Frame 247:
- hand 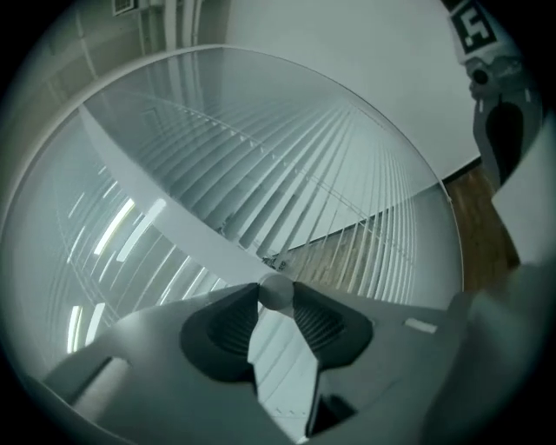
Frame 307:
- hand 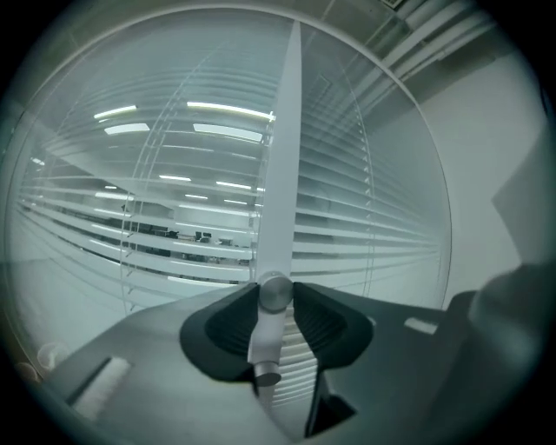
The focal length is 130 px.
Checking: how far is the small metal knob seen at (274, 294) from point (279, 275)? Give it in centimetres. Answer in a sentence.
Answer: They're about 1.7 cm apart.
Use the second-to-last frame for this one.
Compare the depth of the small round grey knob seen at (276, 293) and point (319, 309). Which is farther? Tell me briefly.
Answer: The small round grey knob seen at (276, 293).
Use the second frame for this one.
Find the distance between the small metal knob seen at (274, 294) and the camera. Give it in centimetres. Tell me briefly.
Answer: Roughly 9.7 cm.
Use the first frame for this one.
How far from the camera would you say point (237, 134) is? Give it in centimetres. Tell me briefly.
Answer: About 18.9 cm.
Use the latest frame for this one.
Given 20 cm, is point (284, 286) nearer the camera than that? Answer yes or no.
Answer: yes
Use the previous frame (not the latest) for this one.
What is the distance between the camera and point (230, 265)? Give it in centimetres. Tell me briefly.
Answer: 9.8 cm.
